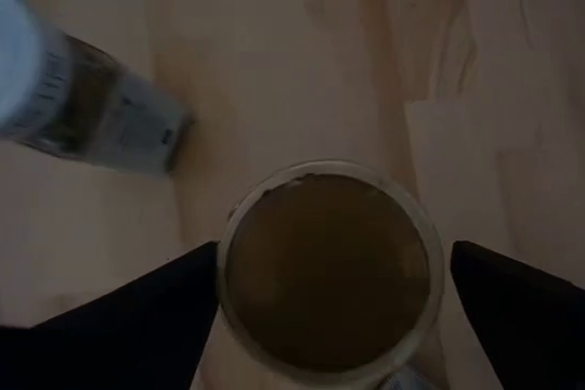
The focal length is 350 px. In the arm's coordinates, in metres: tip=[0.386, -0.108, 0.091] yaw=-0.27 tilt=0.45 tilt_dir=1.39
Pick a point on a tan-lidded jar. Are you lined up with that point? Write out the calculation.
Tan-lidded jar: pixel (330, 250)
Going straight down, the gripper lands at: (342, 259)
Gap right in the picture ≈ -0.004 m
Gap up in the picture ≈ 0.003 m
Picture right, in the arm's axes = (cos(yaw), sin(yaw)) = (cos(-0.27), sin(-0.27)) = (0.964, -0.267)
Picture up, in the arm's axes = (-sin(yaw), cos(yaw)) = (0.267, 0.964)
Move = gap right · picture right + gap up · picture up = -0.004 · (0.964, -0.267) + 0.003 · (0.267, 0.964) = (-0.003, 0.004) m
Target = tip + move = (0.386, -0.108) + (-0.003, 0.004) = (0.383, -0.104) m
Length of the move = √((-0.003)² + 0.004²) = 0.005 m
Lined up (within 0.02 m)? 0.005 < 0.02, so yes
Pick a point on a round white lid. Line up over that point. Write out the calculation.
Round white lid: pixel (0, 28)
Going straight down, the gripper lands at: (342, 259)
Gap right in the picture ≈ -0.096 m
Gap up in the picture ≈ 0.065 m
Picture right, in the arm's axes = (cos(yaw), sin(yaw)) = (cos(-0.27), sin(-0.27)) = (0.964, -0.267)
Picture up, in the arm's axes = (-sin(yaw), cos(yaw)) = (0.267, 0.964)
Move = gap right · picture right + gap up · picture up = -0.096 · (0.964, -0.267) + 0.065 · (0.267, 0.964) = (-0.075, 0.088) m
Target = tip + move = (0.386, -0.108) + (-0.075, 0.088) = (0.311, -0.020) m
Length of the move = √((-0.075)² + 0.088²) = 0.116 m
Already lined up (within 0.02 m)? 0.116 ≥ 0.02, so no
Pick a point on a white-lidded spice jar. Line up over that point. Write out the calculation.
White-lidded spice jar: pixel (53, 98)
Going straight down, the gripper lands at: (342, 259)
Gap right in the picture ≈ -0.087 m
Gap up in the picture ≈ 0.048 m
Picture right, in the arm's axes = (cos(yaw), sin(yaw)) = (cos(-0.27), sin(-0.27)) = (0.964, -0.267)
Picture up, in the arm's axes = (-sin(yaw), cos(yaw)) = (0.267, 0.964)
Move = gap right · picture right + gap up · picture up = -0.087 · (0.964, -0.267) + 0.048 · (0.267, 0.964) = (-0.071, 0.070) m
Target = tip + move = (0.386, -0.108) + (-0.071, 0.070) = (0.315, -0.038) m
Length of the move = √((-0.071)² + 0.070²) = 0.100 m
Already lined up (within 0.02 m)? 0.100 ≥ 0.02, so no
